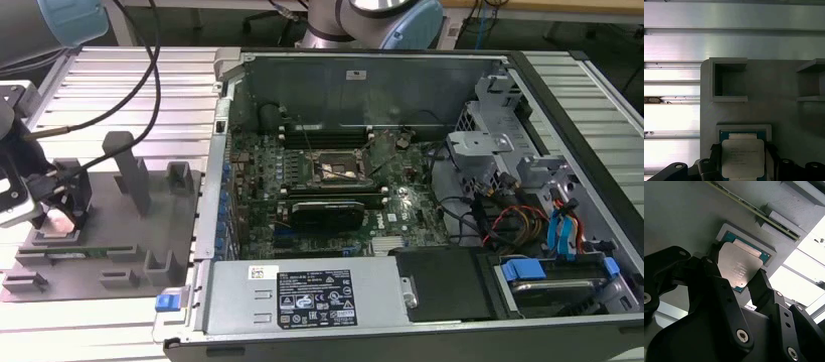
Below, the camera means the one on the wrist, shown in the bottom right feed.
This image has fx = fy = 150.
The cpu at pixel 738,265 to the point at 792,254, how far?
Somewhere around 62 millimeters.
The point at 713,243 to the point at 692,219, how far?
Somewhere around 30 millimeters.
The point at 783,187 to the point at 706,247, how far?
Somewhere around 86 millimeters.
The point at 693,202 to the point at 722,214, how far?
Somewhere around 28 millimeters.
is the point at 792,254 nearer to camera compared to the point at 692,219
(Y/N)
N
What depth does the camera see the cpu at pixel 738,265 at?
I'd estimate 144 millimeters.
